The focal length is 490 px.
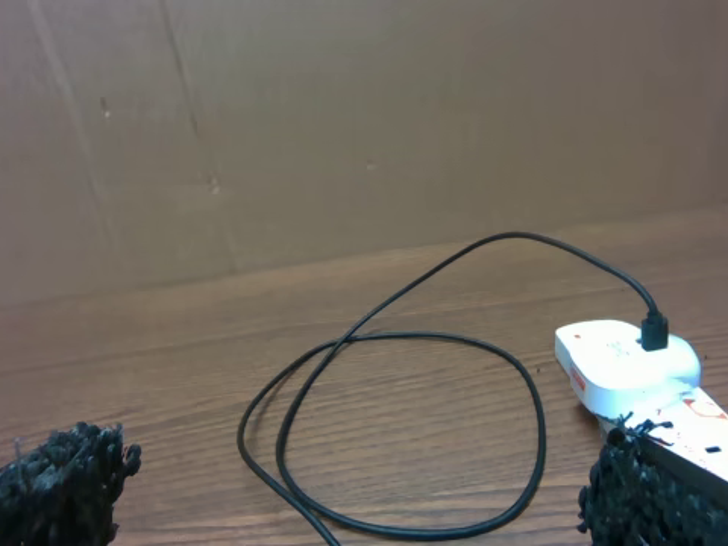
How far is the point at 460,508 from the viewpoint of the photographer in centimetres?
29.0

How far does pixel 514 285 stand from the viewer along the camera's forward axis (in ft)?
1.67

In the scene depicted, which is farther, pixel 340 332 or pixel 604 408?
pixel 340 332

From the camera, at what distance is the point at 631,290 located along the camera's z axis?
466 millimetres

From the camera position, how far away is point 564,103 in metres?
0.56

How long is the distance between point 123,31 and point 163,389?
387mm

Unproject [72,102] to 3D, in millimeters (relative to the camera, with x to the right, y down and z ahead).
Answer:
(-335, -196, 559)

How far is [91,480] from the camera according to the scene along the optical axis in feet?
0.27

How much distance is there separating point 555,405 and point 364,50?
41.2cm

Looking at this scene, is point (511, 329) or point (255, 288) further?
point (255, 288)

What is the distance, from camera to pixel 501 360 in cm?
40.6

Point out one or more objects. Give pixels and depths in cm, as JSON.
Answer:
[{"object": "strip", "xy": [634, 364], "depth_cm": 29.6}]

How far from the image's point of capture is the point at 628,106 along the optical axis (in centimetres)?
56.5

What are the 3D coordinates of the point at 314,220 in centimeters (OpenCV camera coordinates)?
(-6.2, -6.6, 62.3)

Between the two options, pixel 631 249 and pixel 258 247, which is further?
pixel 258 247

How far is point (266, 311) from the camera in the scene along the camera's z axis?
54.1 cm

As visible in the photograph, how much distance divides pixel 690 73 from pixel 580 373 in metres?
0.44

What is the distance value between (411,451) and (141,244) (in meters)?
0.47
